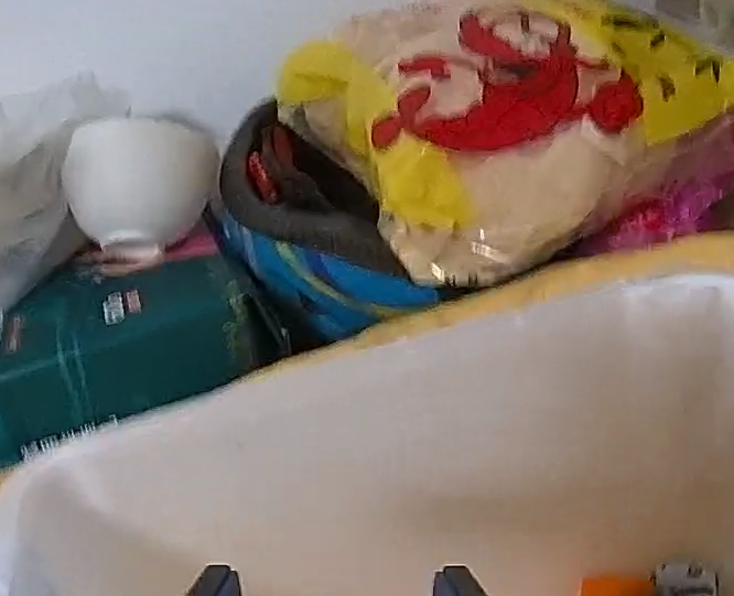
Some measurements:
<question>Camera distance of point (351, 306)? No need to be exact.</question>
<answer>45 cm</answer>
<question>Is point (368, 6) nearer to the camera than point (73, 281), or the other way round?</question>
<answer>point (73, 281)</answer>
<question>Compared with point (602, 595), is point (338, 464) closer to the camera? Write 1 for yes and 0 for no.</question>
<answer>1</answer>
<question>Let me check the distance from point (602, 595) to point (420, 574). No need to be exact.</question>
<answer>8 cm</answer>
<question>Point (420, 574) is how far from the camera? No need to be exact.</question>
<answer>29 cm</answer>
